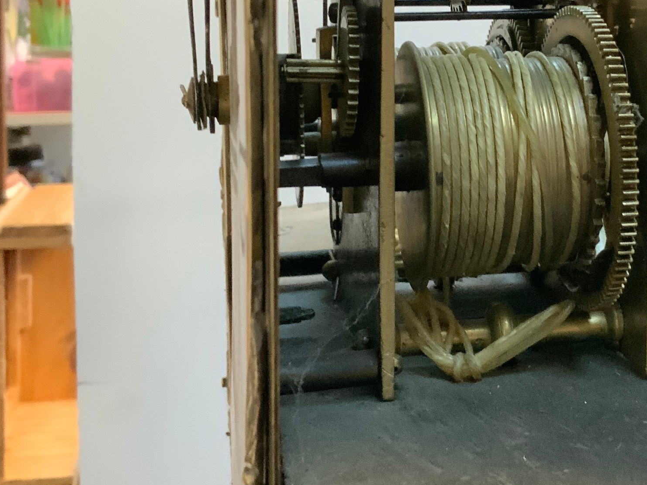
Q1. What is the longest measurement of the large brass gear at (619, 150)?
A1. roughly 6.9 cm

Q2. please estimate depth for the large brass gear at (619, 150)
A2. roughly 34.8 cm

